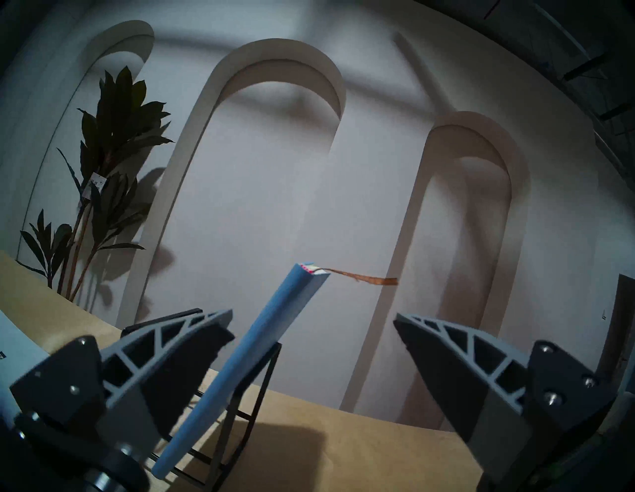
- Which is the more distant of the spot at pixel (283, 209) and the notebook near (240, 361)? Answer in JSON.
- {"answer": "spot at pixel (283, 209)"}
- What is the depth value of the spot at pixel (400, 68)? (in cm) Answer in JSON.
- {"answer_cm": 131}
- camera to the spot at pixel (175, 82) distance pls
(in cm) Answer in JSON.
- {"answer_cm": 122}
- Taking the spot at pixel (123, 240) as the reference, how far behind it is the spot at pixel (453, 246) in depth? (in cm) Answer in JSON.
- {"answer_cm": 31}
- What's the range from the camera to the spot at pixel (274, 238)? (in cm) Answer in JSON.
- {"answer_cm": 140}
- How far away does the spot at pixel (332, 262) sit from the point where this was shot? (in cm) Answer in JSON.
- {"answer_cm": 124}
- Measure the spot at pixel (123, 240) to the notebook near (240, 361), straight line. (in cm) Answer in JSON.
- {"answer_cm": 140}
